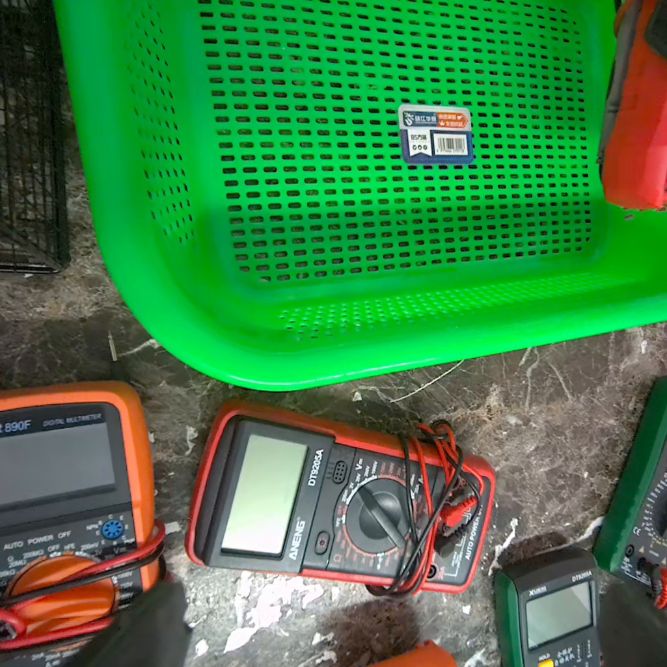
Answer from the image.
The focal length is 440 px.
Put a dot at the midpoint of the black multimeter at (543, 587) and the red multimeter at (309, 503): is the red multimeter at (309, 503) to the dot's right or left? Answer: Left.
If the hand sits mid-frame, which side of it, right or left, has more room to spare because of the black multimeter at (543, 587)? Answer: Left.
